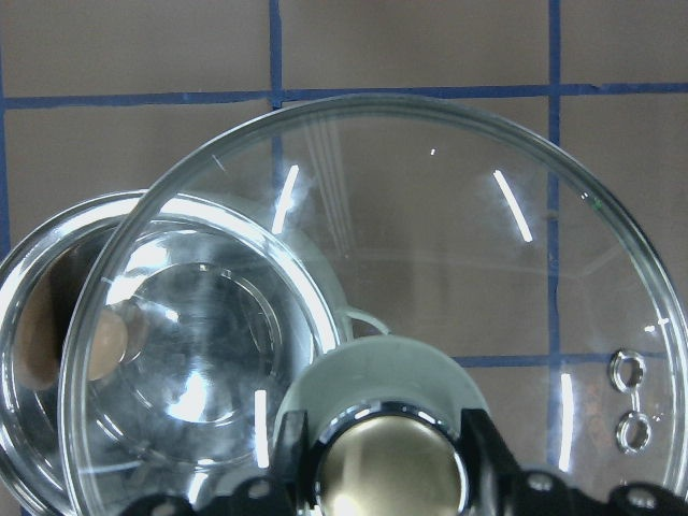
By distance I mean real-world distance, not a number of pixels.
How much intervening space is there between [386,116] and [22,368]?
298mm

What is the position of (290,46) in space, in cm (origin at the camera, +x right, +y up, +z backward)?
(-4.8, 18.3, -43.2)

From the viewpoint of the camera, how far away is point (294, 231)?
31.3cm

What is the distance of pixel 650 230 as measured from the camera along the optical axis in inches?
17.34

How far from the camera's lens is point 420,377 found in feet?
0.516

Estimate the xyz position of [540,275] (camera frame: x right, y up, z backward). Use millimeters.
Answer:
(172, -16, -443)

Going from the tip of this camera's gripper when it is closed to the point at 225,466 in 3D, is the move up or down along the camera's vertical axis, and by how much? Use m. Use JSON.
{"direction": "down", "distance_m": 0.088}

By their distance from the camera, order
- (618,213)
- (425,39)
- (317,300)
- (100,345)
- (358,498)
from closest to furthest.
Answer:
1. (358,498)
2. (618,213)
3. (317,300)
4. (100,345)
5. (425,39)

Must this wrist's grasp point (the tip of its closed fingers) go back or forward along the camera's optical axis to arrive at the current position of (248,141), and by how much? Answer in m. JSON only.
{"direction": "forward", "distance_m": 0.036}

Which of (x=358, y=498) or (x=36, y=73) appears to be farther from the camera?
(x=36, y=73)

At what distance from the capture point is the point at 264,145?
20.1cm

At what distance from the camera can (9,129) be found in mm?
436

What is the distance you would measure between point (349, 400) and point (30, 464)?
0.288 metres

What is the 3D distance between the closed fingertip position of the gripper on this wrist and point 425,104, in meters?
0.121

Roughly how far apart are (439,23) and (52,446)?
442mm

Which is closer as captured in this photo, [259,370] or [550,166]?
[550,166]

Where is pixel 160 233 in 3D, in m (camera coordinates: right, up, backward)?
(-0.109, 0.014, -0.294)

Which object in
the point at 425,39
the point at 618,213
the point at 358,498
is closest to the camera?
the point at 358,498

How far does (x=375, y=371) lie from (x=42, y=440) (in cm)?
29.0

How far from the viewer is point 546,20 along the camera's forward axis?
43.1cm

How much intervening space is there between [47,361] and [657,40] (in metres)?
0.554

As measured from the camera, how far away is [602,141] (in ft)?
1.430

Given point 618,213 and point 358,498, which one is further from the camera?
point 618,213

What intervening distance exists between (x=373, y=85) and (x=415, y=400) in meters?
0.349

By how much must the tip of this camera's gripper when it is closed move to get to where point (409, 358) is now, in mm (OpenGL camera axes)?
(9, 25, -1)

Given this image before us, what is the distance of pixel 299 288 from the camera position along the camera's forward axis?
0.289m

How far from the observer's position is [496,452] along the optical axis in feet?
0.420
